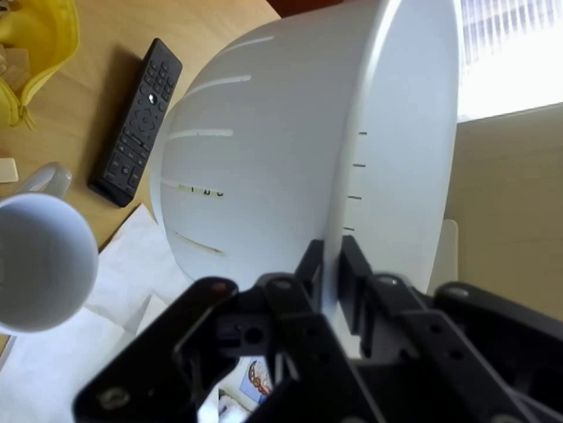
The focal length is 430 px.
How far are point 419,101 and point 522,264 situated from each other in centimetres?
99.0

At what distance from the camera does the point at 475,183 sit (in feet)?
3.970

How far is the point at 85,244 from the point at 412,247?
0.221m

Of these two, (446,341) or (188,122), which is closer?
(446,341)

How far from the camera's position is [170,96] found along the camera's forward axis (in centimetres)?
46.6

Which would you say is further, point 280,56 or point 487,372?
point 280,56

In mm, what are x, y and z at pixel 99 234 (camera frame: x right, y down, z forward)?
(-169, 21, 387)

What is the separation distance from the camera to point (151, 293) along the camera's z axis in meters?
0.425

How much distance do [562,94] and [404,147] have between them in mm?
1123

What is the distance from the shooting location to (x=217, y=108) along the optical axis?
0.191 metres

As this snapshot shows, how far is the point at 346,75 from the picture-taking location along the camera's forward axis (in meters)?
0.153

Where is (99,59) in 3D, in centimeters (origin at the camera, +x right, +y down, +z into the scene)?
(-17.8, -14.9, 41.1)

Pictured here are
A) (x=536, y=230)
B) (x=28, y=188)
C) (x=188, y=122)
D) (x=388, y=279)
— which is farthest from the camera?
(x=536, y=230)

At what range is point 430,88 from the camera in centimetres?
27.1

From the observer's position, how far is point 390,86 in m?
0.270

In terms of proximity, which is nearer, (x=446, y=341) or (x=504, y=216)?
(x=446, y=341)

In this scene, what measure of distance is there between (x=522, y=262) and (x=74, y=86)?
1.091 m

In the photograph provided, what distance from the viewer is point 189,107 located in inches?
8.23

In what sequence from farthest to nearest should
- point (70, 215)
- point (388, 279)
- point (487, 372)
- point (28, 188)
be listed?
point (28, 188) → point (70, 215) → point (388, 279) → point (487, 372)

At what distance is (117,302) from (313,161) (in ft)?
0.981

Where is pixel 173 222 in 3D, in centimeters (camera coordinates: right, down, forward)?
(-5.4, 0.6, 21.2)

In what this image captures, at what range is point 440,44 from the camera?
0.815ft

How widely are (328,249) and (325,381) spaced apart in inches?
3.01
